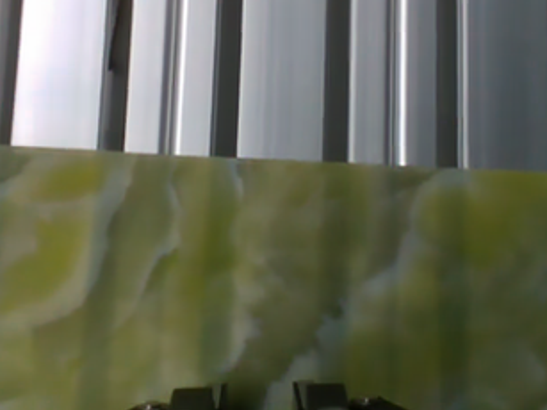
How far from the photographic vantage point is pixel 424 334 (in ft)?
0.894

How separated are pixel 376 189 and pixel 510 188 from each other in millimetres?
46

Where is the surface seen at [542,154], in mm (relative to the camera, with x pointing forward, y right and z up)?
(283, 95, 18)

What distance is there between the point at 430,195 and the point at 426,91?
0.038 m

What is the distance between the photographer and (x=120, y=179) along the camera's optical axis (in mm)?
280

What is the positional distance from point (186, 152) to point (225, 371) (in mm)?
77

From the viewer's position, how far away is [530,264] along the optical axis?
0.275 metres

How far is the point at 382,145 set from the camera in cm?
28.3

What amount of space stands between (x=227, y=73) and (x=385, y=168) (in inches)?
2.60

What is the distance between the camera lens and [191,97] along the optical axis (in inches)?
11.27

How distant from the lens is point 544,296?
0.899 feet

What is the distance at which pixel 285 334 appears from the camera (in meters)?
0.273

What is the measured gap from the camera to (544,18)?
0.290 metres

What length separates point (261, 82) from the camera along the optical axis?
0.287 meters

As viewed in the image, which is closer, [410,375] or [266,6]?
[410,375]

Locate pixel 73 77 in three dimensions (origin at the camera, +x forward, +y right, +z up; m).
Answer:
(0.287, -0.072, 0.046)

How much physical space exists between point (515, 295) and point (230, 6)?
143 millimetres

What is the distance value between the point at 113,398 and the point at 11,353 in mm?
37

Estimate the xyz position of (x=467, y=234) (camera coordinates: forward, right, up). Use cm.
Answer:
(27.7, 6.7, -1.0)
